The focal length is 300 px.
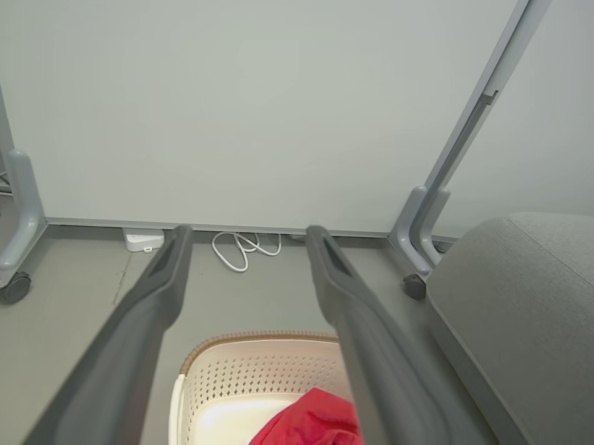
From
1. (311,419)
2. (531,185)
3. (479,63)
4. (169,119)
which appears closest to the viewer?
(311,419)

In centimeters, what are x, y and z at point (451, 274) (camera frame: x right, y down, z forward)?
(30.0, 10.2, 63.1)

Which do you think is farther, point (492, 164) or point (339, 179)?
point (492, 164)

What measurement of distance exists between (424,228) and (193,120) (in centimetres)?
71.0

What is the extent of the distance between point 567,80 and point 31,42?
1.13 metres

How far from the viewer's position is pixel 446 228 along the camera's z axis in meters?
0.98

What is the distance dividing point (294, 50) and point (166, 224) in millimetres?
482

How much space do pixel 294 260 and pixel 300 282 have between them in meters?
0.08

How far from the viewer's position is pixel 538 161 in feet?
2.92

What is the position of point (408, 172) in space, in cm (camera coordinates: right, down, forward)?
(28.4, -12.9, 80.9)

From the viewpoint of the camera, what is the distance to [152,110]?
0.56 m

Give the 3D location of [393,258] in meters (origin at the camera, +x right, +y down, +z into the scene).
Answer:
(0.291, 0.108, 0.969)

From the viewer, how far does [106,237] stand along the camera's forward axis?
2.393 feet

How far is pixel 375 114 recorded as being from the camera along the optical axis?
0.68m

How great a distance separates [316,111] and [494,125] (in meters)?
0.46

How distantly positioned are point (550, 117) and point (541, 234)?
1.531 feet

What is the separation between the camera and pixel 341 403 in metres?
0.46

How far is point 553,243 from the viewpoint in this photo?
50.4cm

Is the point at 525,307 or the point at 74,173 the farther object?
the point at 74,173

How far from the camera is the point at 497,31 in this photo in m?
0.64

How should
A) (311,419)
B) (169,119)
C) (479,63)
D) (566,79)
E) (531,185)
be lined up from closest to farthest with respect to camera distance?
(311,419), (169,119), (479,63), (566,79), (531,185)

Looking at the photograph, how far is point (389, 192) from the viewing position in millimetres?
835

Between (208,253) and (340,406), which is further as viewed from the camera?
(208,253)
